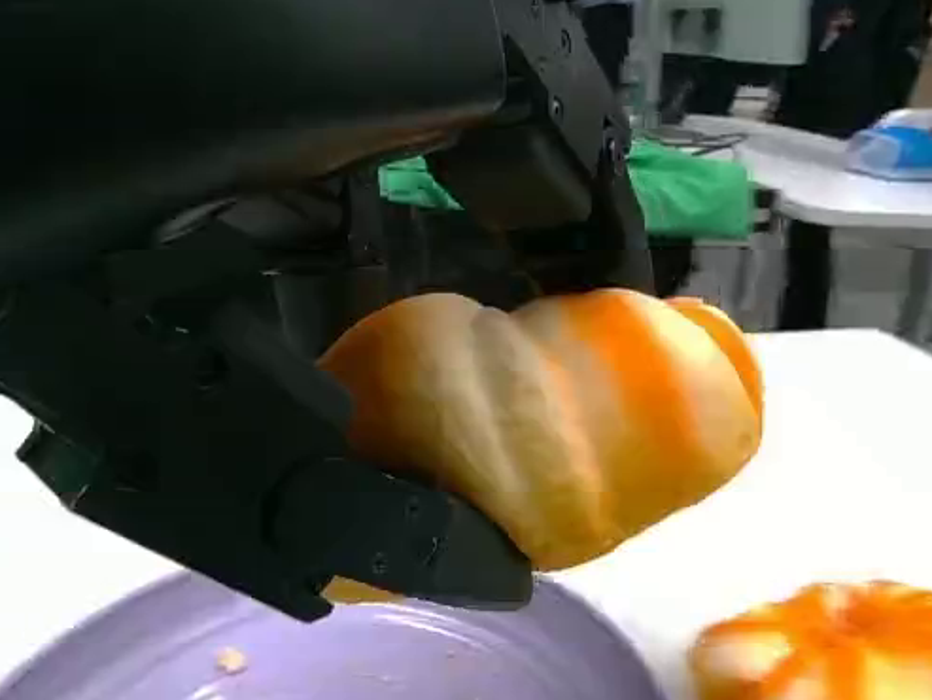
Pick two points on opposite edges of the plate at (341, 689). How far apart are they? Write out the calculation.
Physical size ≈ 17.4 cm
Opposite edges: (21, 668), (645, 668)
Apparent size = 645 − 21 = 624 px
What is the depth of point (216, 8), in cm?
5.9
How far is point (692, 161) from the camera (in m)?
0.734
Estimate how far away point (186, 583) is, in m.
0.244
